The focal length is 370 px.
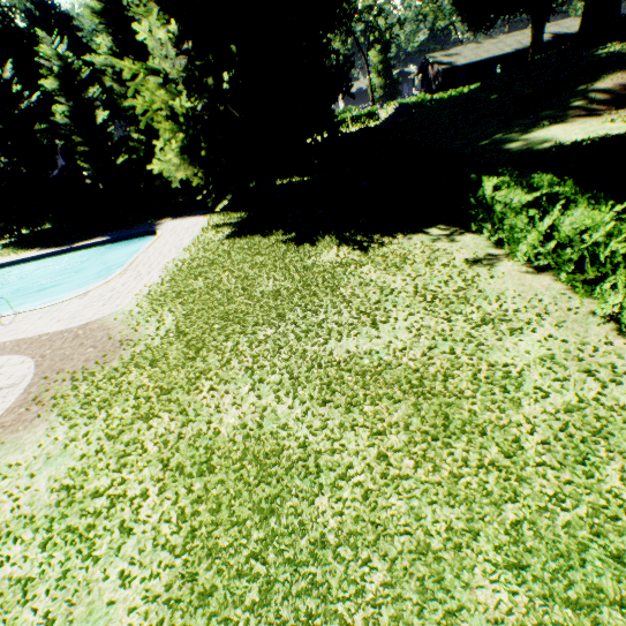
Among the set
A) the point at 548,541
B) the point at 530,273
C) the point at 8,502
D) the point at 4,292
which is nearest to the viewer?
the point at 548,541

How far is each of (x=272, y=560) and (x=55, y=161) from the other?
3419cm

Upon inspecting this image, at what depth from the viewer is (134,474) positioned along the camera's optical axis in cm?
578

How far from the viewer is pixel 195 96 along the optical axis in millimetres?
16873

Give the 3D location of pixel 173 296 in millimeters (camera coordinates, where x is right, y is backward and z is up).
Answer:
(-4633, -12027, 515)

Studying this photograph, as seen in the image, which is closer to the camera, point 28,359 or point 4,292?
point 28,359

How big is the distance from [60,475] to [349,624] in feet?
17.0

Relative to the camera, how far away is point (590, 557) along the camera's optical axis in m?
3.82

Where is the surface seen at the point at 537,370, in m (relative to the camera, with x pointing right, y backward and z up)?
(3.66, -6.17, -0.95)

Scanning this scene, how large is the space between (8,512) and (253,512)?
13.7ft

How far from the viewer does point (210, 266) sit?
13.9m

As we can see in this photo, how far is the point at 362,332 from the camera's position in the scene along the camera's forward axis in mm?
8120

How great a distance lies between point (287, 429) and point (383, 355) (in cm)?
245

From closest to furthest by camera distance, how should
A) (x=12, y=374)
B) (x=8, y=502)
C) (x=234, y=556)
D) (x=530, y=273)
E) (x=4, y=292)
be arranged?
(x=234, y=556), (x=8, y=502), (x=530, y=273), (x=12, y=374), (x=4, y=292)

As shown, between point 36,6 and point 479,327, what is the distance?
184 ft

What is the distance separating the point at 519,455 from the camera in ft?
15.9

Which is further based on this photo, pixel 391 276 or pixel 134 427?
pixel 391 276

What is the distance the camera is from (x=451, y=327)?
7.60 metres

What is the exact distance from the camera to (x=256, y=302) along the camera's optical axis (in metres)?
10.4

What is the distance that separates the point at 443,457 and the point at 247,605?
9.85ft

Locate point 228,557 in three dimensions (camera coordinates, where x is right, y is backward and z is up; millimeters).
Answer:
(-1028, -4407, -2978)

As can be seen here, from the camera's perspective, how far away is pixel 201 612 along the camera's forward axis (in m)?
3.93
